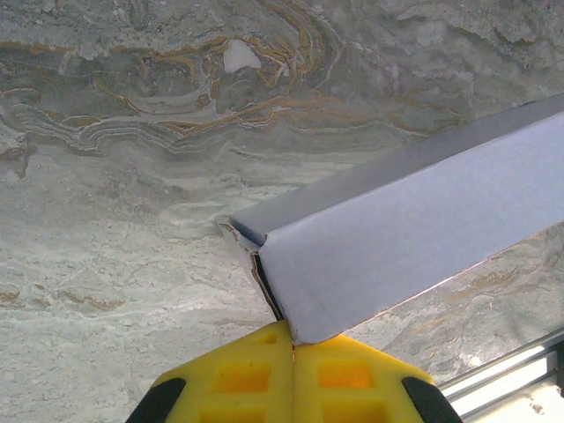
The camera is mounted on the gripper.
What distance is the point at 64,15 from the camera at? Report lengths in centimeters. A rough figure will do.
Approximately 17 cm.
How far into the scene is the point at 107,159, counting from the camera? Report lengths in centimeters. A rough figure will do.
Approximately 19 cm.
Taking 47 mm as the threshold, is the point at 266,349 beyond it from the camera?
Yes.
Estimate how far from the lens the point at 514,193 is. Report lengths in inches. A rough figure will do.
Approximately 4 in.
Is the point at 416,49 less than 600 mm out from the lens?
Yes.
